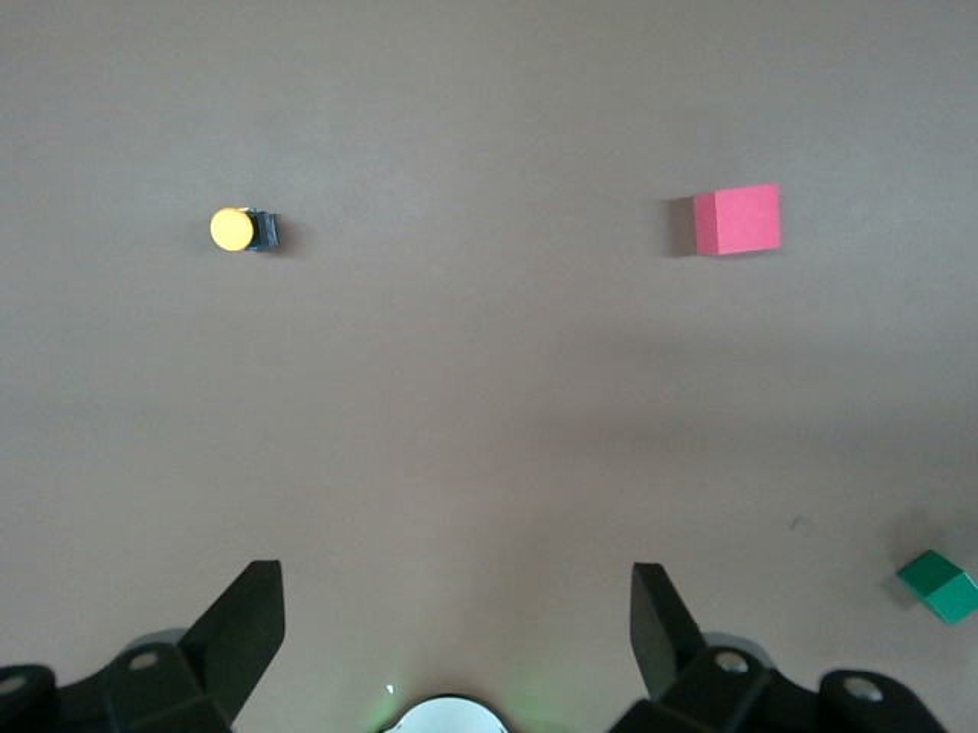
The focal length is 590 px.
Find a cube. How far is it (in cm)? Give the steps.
Location: (738, 220)
Endpoints: (696, 224), (778, 216)
Span in pixels = sqrt((778 - 696)**2 + (224 - 216)**2) = 82 px
True span ~ 7.4 cm
Distance = focal length * true span / span in pixels = 590 * 7.4 / 82 = 53.2 cm
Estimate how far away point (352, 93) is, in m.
0.58
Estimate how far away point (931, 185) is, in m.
0.60
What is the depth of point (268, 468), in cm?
66.5
